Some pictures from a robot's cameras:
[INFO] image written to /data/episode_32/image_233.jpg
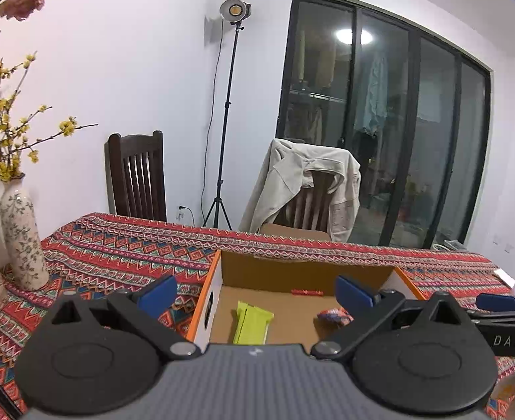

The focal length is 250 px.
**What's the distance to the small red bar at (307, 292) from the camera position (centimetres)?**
41.4

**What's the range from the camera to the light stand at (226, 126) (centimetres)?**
166.3

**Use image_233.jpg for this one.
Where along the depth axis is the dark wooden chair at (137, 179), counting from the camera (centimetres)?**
87.0

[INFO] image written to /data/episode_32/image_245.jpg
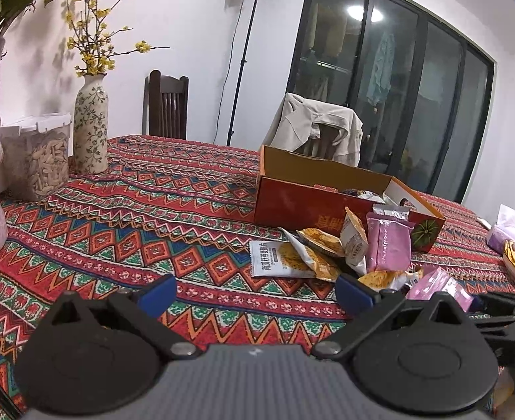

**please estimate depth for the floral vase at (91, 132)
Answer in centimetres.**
36.2

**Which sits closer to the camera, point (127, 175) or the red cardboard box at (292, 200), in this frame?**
red cardboard box at (292, 200)

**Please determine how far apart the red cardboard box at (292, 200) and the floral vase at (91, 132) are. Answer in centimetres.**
37.0

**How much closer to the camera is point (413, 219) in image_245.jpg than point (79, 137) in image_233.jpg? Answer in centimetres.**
19.3

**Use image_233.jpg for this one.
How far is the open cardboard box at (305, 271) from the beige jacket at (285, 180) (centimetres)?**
86.3

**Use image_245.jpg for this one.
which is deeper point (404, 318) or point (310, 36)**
point (310, 36)

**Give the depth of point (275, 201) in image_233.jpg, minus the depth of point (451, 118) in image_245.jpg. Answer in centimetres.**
-59.3

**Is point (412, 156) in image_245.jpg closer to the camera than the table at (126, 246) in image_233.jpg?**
no

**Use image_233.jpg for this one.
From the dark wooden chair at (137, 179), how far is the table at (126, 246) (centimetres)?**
46.2

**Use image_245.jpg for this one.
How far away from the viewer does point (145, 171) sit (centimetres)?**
45.0

